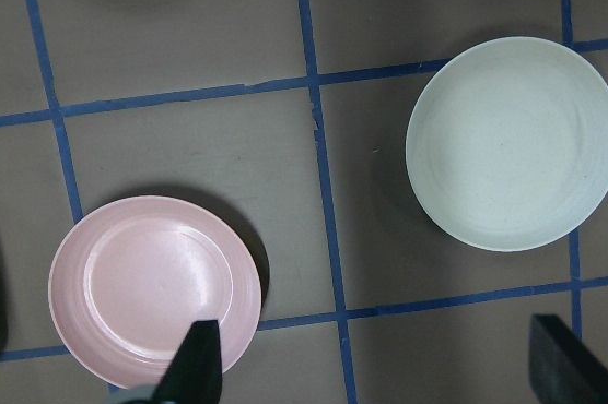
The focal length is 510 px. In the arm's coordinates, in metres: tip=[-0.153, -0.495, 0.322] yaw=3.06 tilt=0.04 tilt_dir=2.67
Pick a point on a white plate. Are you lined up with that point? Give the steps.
White plate: pixel (515, 128)
Where the gripper would land: (335, 162)
Offset right in the picture ≈ 0.174 m
Offset up in the picture ≈ 0.030 m
Picture right, in the arm's axes = (cos(yaw), sin(yaw)) = (cos(3.06), sin(3.06)) = (-0.997, 0.082)
Picture up, in the arm's axes = (-sin(yaw), cos(yaw)) = (-0.082, -0.997)
Move = offset right × picture right + offset up × picture up = 0.174 × (-0.997, 0.082) + 0.030 × (-0.082, -0.997) = (-0.176, -0.016) m
New position = tip + move = (-0.153, -0.495) + (-0.176, -0.016) = (-0.329, -0.511) m
Distance to move = √((-0.176)² + (-0.016)²) = 0.177 m
Lined up (within 0.02 m)? 0.177 ≥ 0.02, so no
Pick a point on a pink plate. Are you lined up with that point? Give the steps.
Pink plate: pixel (148, 265)
Where the gripper would land: (335, 162)
Offset right in the picture ≈ -0.188 m
Offset up in the picture ≈ -0.098 m
Picture right, in the arm's axes = (cos(yaw), sin(yaw)) = (cos(3.06), sin(3.06)) = (-0.997, 0.082)
Picture up, in the arm's axes = (-sin(yaw), cos(yaw)) = (-0.082, -0.997)
Move = offset right × picture right + offset up × picture up = -0.188 × (-0.997, 0.082) + (-0.098) × (-0.082, -0.997) = (0.195, 0.082) m
New position = tip + move = (-0.153, -0.495) + (0.195, 0.082) = (0.042, -0.413) m
Distance to move = √(0.195² + 0.082²) = 0.212 m
Lined up (within 0.02 m)? 0.212 ≥ 0.02, so no
